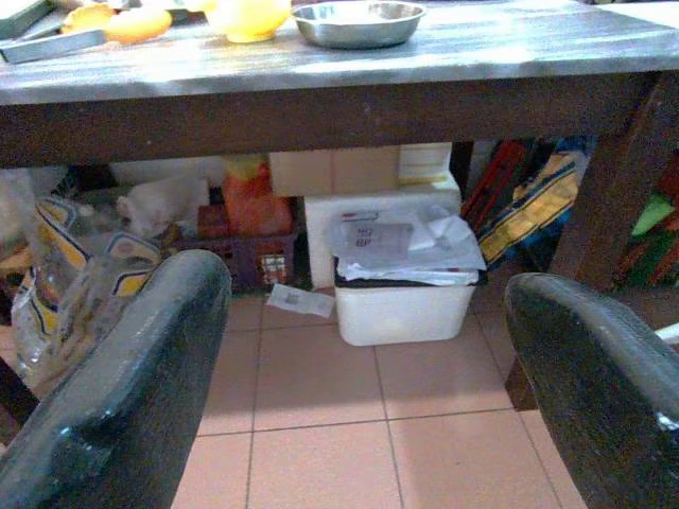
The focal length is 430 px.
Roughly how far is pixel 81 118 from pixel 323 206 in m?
0.624

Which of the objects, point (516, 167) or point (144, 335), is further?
point (516, 167)

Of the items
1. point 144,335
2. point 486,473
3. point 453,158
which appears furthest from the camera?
point 453,158

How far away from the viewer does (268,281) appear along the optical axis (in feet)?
3.830

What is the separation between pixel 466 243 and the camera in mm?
936

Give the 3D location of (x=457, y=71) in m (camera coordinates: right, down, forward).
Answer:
(0.111, -0.177, 0.416)

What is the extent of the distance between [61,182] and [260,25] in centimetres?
76.8

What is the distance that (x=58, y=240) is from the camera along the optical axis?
879 millimetres

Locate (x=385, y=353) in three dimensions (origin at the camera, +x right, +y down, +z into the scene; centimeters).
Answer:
(10.2, 23.8, 103.0)

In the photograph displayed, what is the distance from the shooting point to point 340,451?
85.3 centimetres

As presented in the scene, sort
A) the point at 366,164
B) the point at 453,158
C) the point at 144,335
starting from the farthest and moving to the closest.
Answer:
the point at 453,158 > the point at 366,164 > the point at 144,335

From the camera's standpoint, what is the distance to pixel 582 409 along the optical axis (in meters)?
0.073

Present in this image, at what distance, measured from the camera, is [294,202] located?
1.093m

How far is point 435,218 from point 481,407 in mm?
422

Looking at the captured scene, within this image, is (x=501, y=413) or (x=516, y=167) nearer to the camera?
(x=501, y=413)

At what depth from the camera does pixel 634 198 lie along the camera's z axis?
57.7 centimetres

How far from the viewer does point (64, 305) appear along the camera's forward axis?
0.891 m

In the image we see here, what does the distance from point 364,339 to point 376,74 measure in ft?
2.383

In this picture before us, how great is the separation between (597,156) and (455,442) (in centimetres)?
59.3

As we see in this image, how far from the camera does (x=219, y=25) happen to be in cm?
49.0

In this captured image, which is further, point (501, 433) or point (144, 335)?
point (501, 433)

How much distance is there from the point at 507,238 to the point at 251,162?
2.022 feet

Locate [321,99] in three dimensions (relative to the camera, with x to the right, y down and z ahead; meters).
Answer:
(-0.022, -0.162, 0.452)
